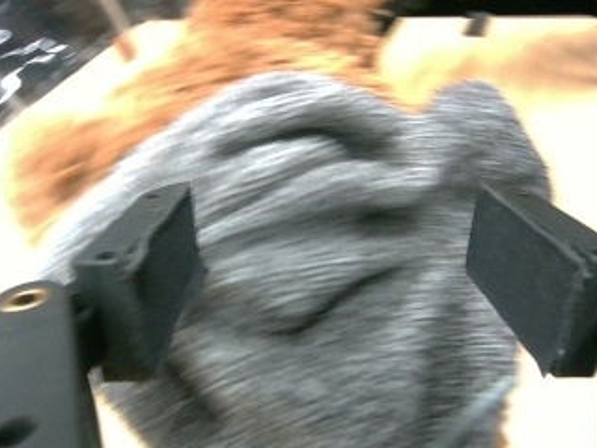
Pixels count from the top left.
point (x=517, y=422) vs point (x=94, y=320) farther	point (x=517, y=422)
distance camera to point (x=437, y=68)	386 mm
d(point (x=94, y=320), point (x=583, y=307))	90 mm
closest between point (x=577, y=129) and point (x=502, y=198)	point (x=502, y=198)
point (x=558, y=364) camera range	79 mm
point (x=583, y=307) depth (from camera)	74 mm
